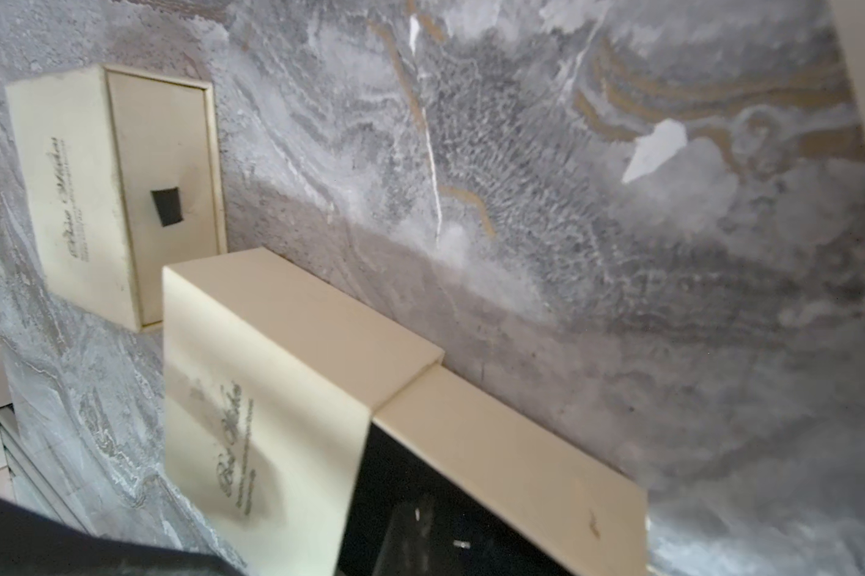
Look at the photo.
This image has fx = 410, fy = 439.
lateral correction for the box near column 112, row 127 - left
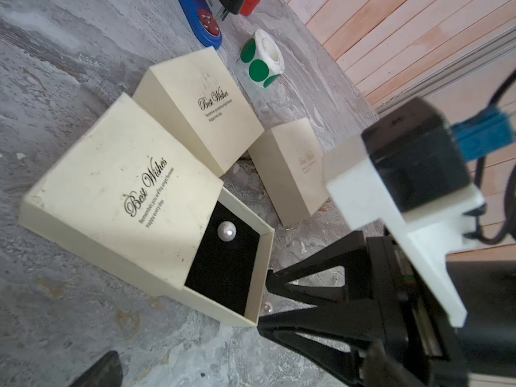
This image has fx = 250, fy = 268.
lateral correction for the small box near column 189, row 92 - left
